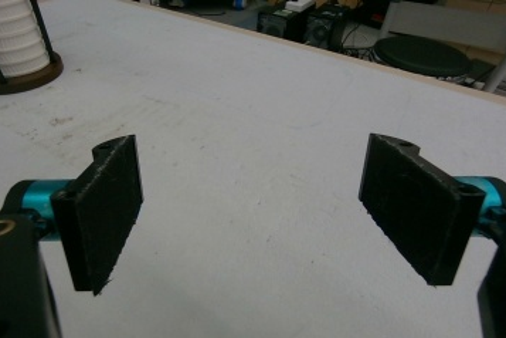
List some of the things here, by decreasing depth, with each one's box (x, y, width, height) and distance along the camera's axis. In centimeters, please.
black speaker: [303, 4, 47, 47], 162.0 cm
black speaker: [257, 4, 58, 39], 160.6 cm
green round stool: [373, 36, 98, 46], 102.0 cm

